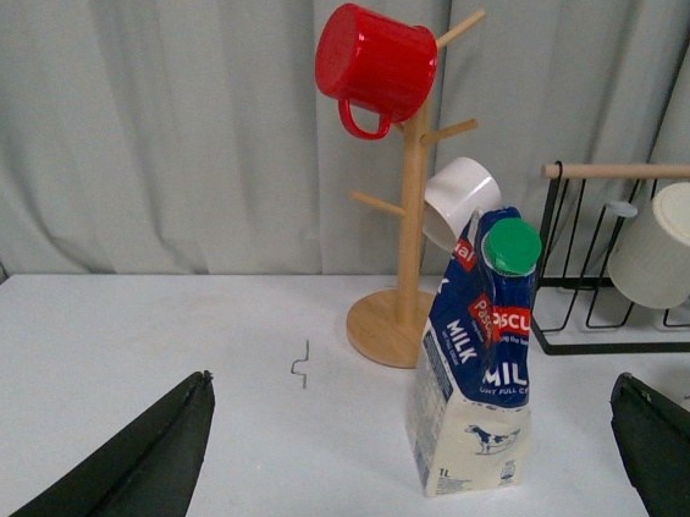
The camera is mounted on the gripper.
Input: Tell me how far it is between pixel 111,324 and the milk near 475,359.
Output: 0.411 m.
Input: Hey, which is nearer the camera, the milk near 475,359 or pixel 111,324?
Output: The milk near 475,359.
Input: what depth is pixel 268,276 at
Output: 0.617 m.
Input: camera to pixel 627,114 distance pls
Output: 0.487 m.
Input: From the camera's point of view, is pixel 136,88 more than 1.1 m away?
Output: No.
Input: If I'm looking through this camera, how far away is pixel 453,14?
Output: 0.431 m.
